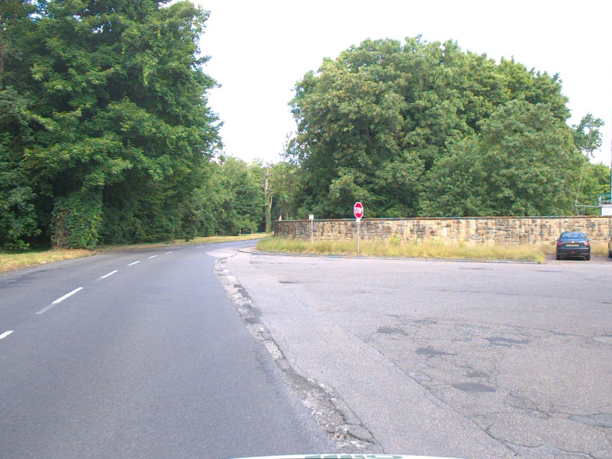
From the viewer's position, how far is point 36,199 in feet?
118

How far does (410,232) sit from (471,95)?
24303 mm

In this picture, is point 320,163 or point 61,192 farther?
point 320,163

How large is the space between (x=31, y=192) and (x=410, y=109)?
38.0 metres

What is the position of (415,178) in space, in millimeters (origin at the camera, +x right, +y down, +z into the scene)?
(9825, -4383, 55035)

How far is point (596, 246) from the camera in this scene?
3491 centimetres

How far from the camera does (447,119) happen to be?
5709 cm

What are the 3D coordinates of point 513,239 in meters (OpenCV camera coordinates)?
(13.43, 0.62, 39.56)

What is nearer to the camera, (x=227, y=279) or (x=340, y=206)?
(x=227, y=279)

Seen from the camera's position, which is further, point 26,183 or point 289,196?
point 289,196

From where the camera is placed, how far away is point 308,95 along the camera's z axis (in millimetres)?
64244

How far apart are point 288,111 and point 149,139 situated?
31.5 meters

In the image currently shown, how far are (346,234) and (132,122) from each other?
57.5 ft

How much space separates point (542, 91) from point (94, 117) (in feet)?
154

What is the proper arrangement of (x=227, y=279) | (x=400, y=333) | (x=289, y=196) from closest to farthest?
(x=400, y=333) < (x=227, y=279) < (x=289, y=196)

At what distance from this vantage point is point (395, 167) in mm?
56027

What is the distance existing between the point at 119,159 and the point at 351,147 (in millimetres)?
26900

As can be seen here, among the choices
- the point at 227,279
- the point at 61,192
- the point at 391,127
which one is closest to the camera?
the point at 227,279

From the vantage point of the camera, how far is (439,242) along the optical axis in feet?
125

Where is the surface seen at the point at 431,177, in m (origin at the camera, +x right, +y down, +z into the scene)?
(10.48, -4.10, 51.18)

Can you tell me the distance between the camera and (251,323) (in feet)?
31.6

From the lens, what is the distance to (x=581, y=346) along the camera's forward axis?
28.3 ft

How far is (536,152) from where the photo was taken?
4907 cm
